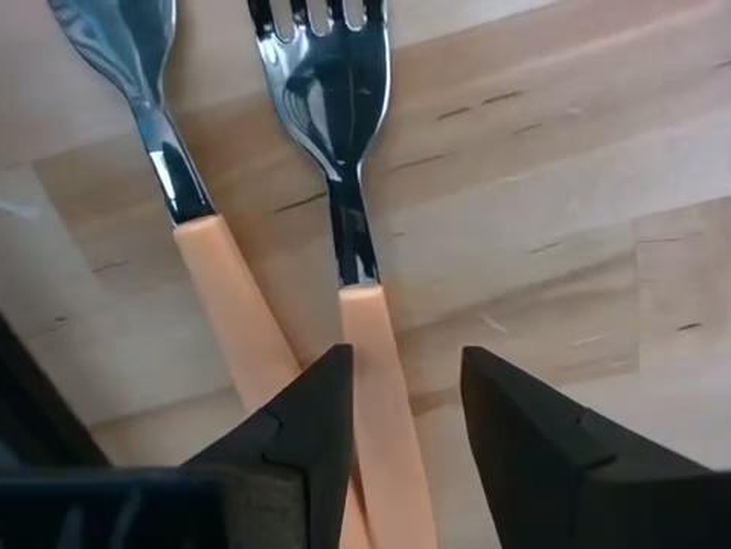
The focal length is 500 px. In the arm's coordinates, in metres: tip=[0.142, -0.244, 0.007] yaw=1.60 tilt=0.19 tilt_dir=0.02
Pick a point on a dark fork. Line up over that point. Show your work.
Dark fork: at (326, 69)
Going straight down, the gripper lands at: (404, 323)
Offset right in the image ≈ -0.016 m
Offset up in the image ≈ 0.060 m
Image right, in the arm's axes = (cos(yaw), sin(yaw)) = (cos(1.60), sin(1.60)) = (-0.029, 1.000)
Image up, in the arm's axes = (-sin(yaw), cos(yaw)) = (-1.000, -0.029)
Move = offset right × image right + offset up × image up = -0.016 × (-0.029, 1.000) + 0.060 × (-1.000, -0.029) = (-0.060, -0.018) m
Goal = tip + move = (0.142, -0.244) + (-0.060, -0.018) = (0.082, -0.262) m
Distance to move = √((-0.060)² + (-0.018)²) = 0.063 m
Already lined up (within 0.02 m)? 0.063 ≥ 0.02, so no
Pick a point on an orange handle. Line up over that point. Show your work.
Orange handle: at (387, 449)
Going straight down, the gripper lands at: (404, 323)
Offset right in the image ≈ -0.005 m
Offset up in the image ≈ -0.024 m
Image right, in the arm's axes = (cos(yaw), sin(yaw)) = (cos(1.60), sin(1.60)) = (-0.029, 1.000)
Image up, in the arm's axes = (-sin(yaw), cos(yaw)) = (-1.000, -0.029)
Move = offset right × image right + offset up × image up = -0.005 × (-0.029, 1.000) + (-0.024) × (-1.000, -0.029) = (0.024, -0.004) m
Goal = tip + move = (0.142, -0.244) + (0.024, -0.004) = (0.166, -0.248) m
Distance to move = √(0.024² + (-0.004)²) = 0.024 m
Already lined up (within 0.02 m)? 0.024 ≥ 0.02, so no
